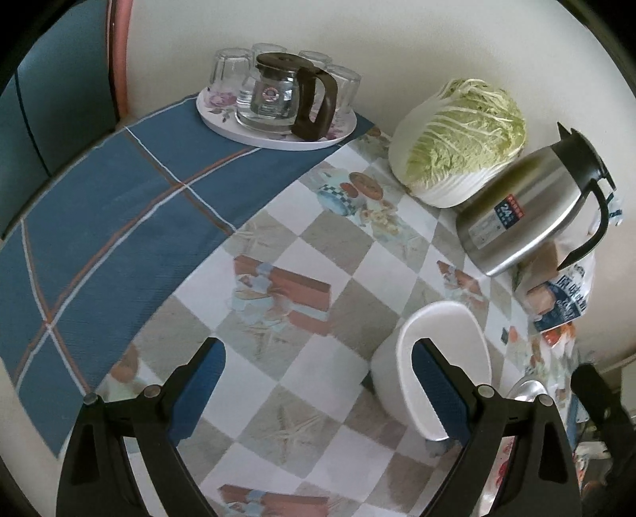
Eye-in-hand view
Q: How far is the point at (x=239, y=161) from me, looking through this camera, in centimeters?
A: 26.4
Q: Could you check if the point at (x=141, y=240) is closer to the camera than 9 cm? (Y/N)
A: N
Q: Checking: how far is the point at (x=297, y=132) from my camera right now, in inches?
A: 11.6
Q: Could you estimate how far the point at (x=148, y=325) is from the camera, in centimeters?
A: 16.3
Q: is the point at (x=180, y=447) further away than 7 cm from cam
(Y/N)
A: Y
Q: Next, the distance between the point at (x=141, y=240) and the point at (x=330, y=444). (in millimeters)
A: 251
